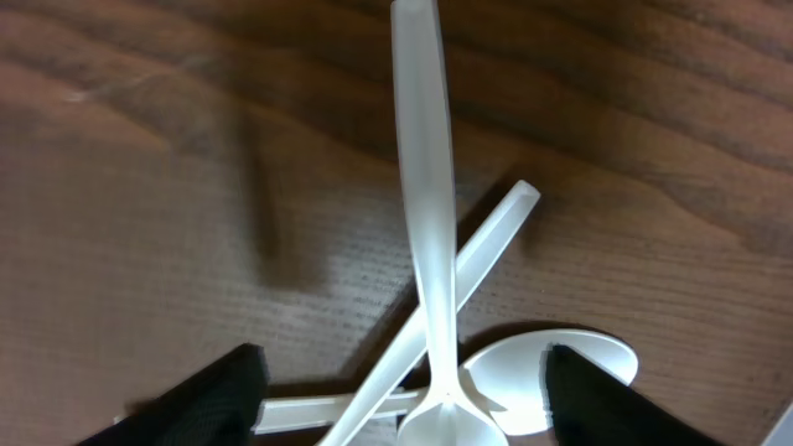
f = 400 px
fingertip-to-spoon @ (499, 373) distance (centimeters)	4
sensor-to-white handle @ (480, 253) distance (centimeters)	11
lateral correction for the white handle @ (480, 253)	right
